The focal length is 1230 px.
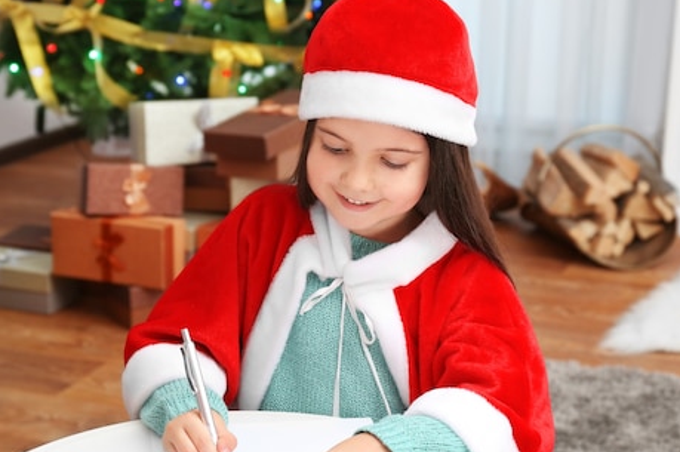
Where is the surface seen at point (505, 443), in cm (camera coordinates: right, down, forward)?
(16, 22, 122)

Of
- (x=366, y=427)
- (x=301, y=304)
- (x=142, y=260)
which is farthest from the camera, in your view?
(x=142, y=260)

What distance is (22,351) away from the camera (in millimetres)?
2756

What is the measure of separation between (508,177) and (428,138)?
2830 millimetres

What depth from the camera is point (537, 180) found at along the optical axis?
357 cm

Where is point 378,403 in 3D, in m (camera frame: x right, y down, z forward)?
(0.04, 0.20, 1.39)

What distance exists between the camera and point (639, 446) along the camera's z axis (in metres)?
2.26

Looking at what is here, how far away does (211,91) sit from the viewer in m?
3.13

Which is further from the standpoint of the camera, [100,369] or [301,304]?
[100,369]

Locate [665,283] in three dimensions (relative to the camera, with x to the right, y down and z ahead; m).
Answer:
(0.84, 0.15, 3.18)

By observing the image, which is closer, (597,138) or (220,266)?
(220,266)

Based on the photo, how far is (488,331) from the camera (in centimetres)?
131

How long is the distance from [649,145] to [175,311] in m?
2.39

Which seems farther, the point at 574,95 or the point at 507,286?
the point at 574,95

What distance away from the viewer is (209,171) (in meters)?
3.12

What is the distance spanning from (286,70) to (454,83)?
6.57 feet

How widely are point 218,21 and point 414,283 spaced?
181 cm

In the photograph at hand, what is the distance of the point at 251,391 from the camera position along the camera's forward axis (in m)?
1.44

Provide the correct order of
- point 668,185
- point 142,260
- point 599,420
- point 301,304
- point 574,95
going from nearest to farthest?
point 301,304, point 599,420, point 142,260, point 668,185, point 574,95

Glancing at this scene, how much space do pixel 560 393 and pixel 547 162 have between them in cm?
117

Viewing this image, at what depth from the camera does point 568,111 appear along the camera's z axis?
4000 mm

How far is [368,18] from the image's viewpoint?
4.11 ft

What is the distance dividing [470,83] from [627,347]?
5.25ft
